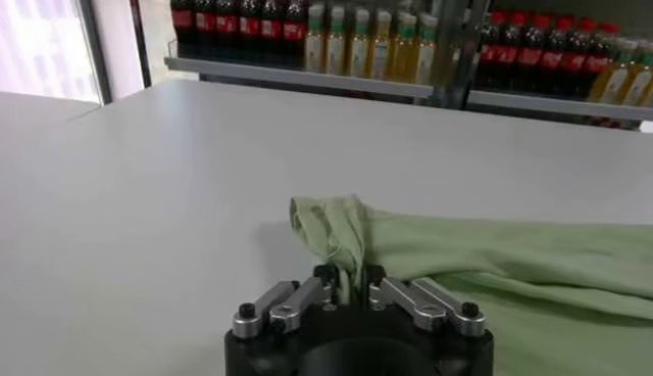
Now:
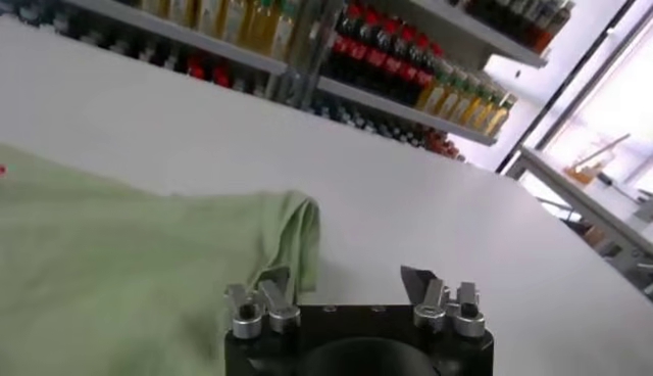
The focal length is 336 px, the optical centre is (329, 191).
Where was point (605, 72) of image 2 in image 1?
out of view
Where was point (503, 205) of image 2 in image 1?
out of view
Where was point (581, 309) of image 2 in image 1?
out of view
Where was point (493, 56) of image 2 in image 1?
out of view
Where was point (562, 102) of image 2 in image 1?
out of view
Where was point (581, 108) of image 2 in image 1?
out of view
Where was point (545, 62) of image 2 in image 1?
out of view
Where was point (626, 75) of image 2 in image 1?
out of view
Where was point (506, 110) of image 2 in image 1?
out of view
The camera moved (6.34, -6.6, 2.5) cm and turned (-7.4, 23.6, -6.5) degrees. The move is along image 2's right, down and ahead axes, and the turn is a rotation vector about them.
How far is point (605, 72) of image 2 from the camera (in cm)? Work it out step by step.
In image 1: out of view, so can't triangulate
Depth ≈ 212.7 cm
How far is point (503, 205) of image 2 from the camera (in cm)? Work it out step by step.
In image 1: out of view, so can't triangulate
Depth ≈ 70.0 cm
